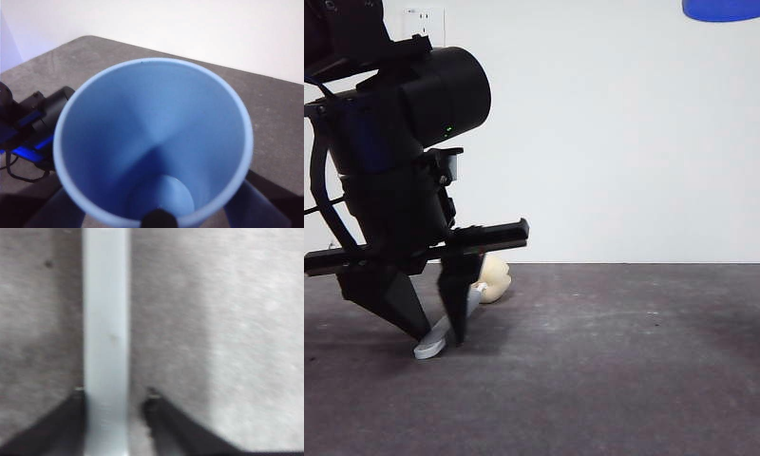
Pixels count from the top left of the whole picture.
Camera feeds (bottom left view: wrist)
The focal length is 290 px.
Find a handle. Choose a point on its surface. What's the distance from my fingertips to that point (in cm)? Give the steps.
Where the fingertips would meet: pixel (116, 397), depth: about 13.3 cm
Handle: pixel (105, 313), depth: about 12.2 cm
Ahead = object depth - fingertip depth = 12.2 - 13.3 = -1.1 cm
Right of the fingertips: about -0.4 cm
Down from the fingertips: about -3.7 cm
Total distance = sqrt(ahead^2 + right^2 + down^2) = sqrt((-1.1)^2 + (-0.4)^2 + (-3.7)^2) = 3.9 cm
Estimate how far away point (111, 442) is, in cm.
12.2
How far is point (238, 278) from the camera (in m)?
0.153
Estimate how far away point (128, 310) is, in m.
0.143
